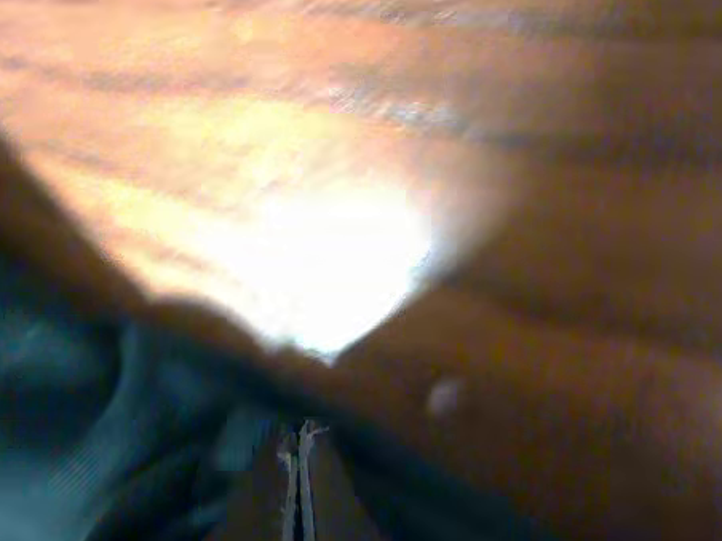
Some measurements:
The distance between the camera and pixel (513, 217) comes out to 85 millimetres.
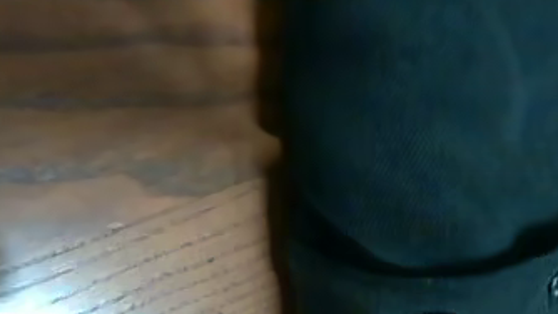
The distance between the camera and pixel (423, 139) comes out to 115 millimetres.
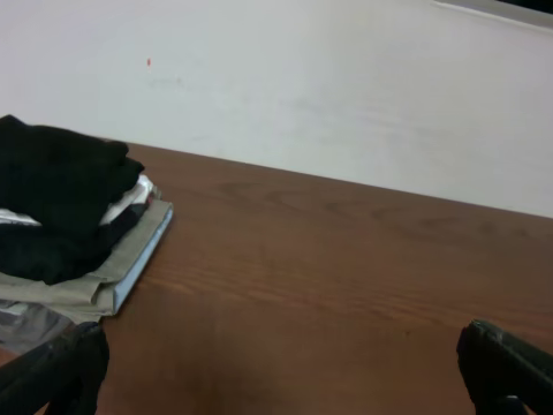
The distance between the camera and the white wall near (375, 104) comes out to 694 millimetres.
